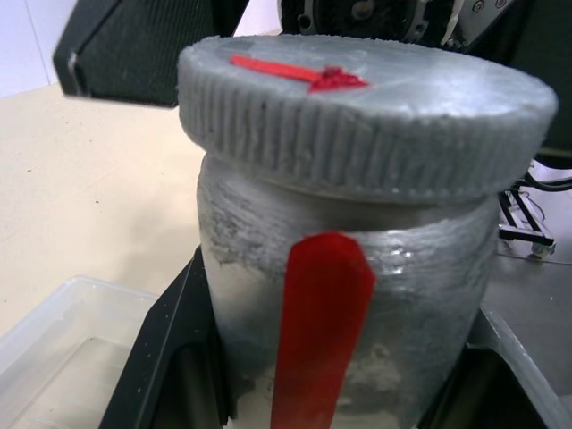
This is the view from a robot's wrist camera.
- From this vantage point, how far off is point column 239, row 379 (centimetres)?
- 6.3cm
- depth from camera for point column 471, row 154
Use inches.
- 1.8in
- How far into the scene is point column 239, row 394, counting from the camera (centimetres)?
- 6.5cm
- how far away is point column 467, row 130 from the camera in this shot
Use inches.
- 1.8in
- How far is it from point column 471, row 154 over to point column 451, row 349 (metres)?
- 0.033m
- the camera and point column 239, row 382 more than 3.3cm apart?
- Yep
